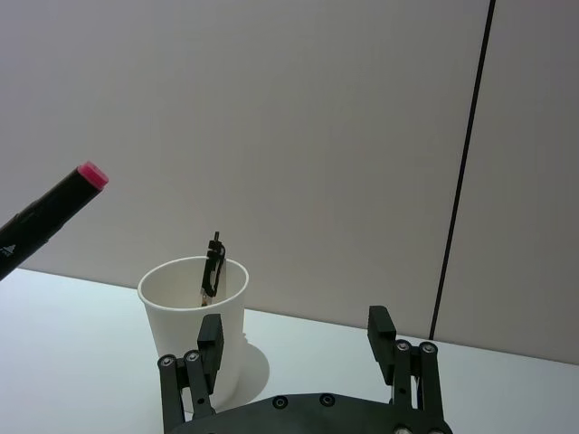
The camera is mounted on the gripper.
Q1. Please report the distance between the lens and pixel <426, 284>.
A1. Looks like 375 millimetres.

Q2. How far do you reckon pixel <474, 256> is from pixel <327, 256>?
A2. The distance is about 149 millimetres.

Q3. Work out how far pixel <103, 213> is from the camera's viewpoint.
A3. The depth is 464 millimetres.

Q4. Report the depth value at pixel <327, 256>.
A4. I'd estimate 397 millimetres.

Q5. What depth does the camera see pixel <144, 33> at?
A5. About 366 millimetres.

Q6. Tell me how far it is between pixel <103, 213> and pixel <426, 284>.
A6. Somewhere around 404 millimetres.

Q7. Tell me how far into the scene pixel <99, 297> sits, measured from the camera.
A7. Maybe 467 millimetres.

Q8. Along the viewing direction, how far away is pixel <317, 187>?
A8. It's 372 millimetres away.

